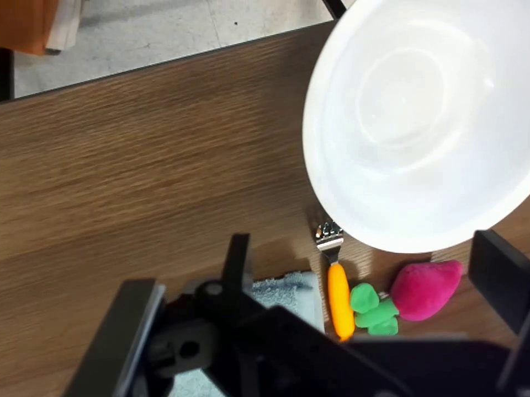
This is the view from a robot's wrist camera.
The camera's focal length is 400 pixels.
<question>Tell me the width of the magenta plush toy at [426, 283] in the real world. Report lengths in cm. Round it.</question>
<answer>6</answer>
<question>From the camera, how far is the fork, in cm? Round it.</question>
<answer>36</answer>
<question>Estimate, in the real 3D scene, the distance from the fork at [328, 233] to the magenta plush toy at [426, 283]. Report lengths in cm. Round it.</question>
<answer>10</answer>
